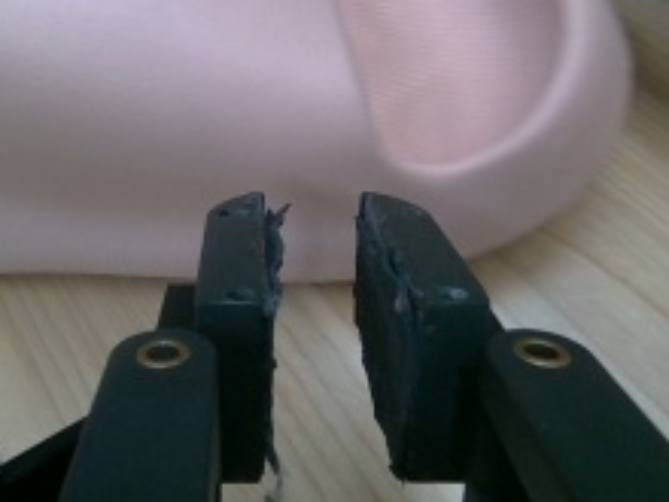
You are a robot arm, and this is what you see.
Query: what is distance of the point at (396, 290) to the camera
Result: 0.082 m
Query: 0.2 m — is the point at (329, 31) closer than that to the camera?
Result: yes
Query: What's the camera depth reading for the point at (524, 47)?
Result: 0.148 m
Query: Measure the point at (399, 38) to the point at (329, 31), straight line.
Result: 0.034 m
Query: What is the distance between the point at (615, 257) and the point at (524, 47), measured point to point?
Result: 0.050 m
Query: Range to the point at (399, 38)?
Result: 0.156 m
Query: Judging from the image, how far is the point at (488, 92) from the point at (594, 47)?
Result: 0.023 m
